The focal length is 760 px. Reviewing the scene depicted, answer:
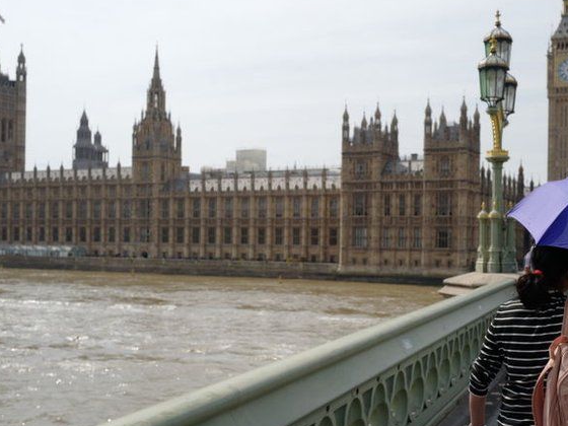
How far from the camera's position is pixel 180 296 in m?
44.8

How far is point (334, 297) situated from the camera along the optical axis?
46467 millimetres

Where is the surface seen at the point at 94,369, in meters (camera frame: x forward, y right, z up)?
(18.59, -4.56, -3.80)

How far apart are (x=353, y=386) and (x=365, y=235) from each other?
227 feet

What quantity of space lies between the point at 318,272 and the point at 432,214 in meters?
11.9

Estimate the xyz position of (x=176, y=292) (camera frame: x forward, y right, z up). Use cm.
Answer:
(4872, -679, -509)

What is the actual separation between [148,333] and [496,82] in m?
15.4

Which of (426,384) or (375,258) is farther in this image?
(375,258)

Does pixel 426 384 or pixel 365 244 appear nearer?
pixel 426 384

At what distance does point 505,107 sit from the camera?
1671 cm

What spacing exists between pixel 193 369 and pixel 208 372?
64 centimetres

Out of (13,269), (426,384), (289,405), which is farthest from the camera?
(13,269)

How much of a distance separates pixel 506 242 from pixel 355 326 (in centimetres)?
1040

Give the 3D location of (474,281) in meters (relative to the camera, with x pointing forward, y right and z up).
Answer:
(17.26, 4.41, -1.59)

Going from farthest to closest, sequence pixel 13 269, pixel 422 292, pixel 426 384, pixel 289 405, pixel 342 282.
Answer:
pixel 13 269
pixel 342 282
pixel 422 292
pixel 426 384
pixel 289 405

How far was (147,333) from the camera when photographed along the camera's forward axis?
25.9 m

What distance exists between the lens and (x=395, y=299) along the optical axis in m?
45.6

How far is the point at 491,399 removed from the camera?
8.36 m

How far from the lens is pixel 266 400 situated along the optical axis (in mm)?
3585

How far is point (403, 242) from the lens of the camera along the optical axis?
71.7 meters

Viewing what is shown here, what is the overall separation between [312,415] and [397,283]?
62.5 meters

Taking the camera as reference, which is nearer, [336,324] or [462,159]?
[336,324]

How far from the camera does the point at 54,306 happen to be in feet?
121
